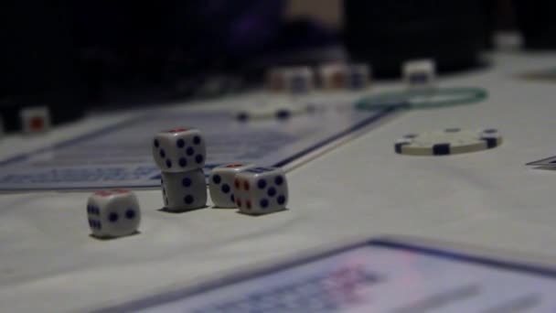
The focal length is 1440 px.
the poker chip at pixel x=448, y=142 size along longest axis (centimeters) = 3.9
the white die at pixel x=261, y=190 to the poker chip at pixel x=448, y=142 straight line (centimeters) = 10.5
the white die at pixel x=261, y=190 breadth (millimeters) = 14
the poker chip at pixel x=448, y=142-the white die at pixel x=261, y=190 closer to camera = white die
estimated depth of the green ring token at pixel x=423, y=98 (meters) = 0.691
